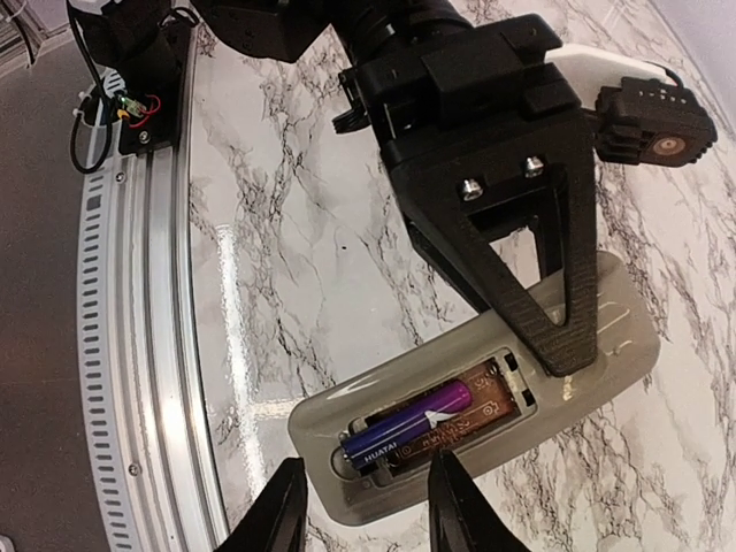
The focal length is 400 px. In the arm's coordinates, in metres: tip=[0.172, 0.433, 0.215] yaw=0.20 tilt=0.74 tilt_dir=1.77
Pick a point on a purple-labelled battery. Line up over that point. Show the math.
Purple-labelled battery: pixel (363, 447)
Where the gripper would land: (366, 458)
Error right in the image ≈ -0.001 m
Error up in the image ≈ 0.004 m
Image right, in the arm's axes = (cos(yaw), sin(yaw)) = (cos(0.20), sin(0.20)) = (0.980, 0.199)
Image up, in the arm's axes = (-sin(yaw), cos(yaw)) = (-0.199, 0.980)
Move = error right × image right + error up × image up = -0.001 × (0.980, 0.199) + 0.004 × (-0.199, 0.980) = (-0.002, 0.004) m
New position = tip + move = (0.172, 0.433) + (-0.002, 0.004) = (0.170, 0.437) m
Length of the move = √((-0.002)² + 0.004²) = 0.004 m
Already lined up (within 0.02 m)? 0.004 < 0.02, so yes
